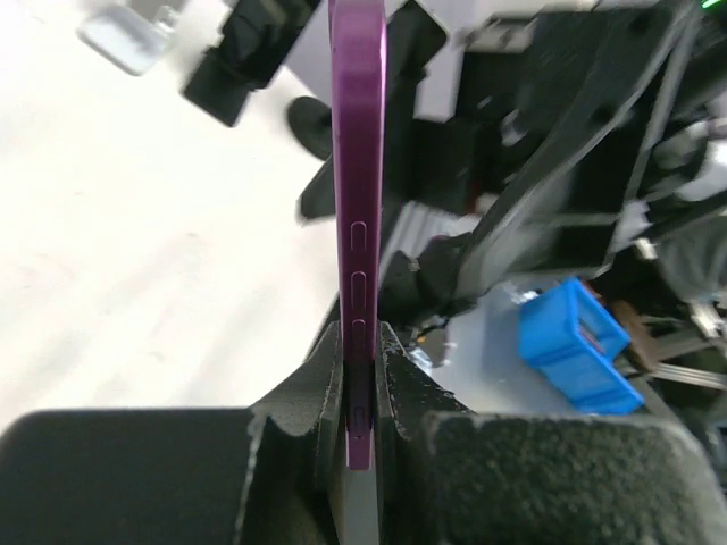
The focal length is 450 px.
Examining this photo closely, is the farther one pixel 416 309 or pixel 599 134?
pixel 416 309

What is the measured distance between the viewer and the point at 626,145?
0.568 feet

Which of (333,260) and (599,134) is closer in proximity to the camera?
(599,134)

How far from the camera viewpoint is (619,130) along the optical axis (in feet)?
0.567

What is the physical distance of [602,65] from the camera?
0.536 feet

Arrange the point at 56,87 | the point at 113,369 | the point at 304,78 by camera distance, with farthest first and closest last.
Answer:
the point at 304,78 → the point at 56,87 → the point at 113,369

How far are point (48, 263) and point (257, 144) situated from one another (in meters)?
0.297

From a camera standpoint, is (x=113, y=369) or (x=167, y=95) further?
(x=167, y=95)

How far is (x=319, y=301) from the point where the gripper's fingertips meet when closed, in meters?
0.375

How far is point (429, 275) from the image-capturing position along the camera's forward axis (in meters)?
0.510

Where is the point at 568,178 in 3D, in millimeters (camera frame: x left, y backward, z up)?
(-80, -175, 40)

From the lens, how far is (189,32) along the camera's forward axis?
575 mm

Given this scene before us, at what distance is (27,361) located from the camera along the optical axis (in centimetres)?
30.6

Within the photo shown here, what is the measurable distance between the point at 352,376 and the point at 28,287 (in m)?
0.330

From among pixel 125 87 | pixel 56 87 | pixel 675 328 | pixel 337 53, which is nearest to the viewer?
pixel 337 53

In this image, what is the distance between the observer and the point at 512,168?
23.5 centimetres

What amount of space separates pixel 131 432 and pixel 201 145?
0.525 metres

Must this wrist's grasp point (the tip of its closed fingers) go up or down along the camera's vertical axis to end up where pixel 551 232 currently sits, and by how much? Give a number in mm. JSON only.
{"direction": "up", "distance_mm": 36}

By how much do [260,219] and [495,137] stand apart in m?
0.339

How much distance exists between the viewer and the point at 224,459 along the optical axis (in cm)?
3.2

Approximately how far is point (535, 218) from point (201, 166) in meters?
0.418

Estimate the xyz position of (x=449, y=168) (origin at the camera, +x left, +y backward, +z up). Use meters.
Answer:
(-0.045, -0.243, 0.061)

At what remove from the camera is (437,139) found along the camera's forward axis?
24.4 centimetres

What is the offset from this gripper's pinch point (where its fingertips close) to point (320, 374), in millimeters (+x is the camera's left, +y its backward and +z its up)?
(8, 54, -3)

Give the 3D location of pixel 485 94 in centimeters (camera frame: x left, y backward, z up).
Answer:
(-6.3, -23.4, 9.8)

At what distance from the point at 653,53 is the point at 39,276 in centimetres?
39.9

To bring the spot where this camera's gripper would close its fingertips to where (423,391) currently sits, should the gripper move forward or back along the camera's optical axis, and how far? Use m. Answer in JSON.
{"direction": "back", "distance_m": 0.063}
